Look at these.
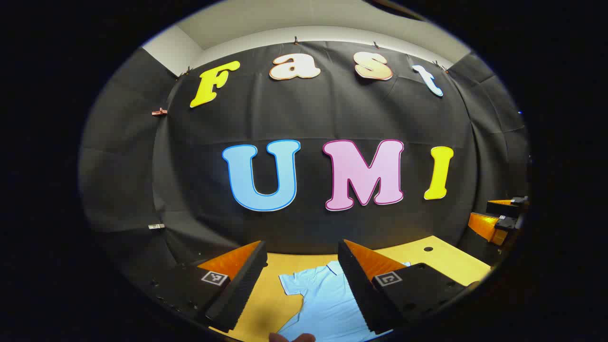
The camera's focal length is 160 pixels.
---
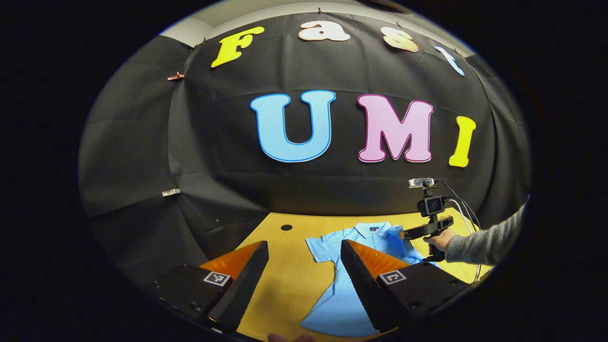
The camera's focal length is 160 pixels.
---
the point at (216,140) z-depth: 61.9 centimetres
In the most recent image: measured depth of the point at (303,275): 37.6 centimetres
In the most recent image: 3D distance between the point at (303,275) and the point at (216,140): 72.1 centimetres
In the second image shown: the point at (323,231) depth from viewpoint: 62.7 centimetres
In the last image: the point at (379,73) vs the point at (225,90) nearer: the point at (379,73)
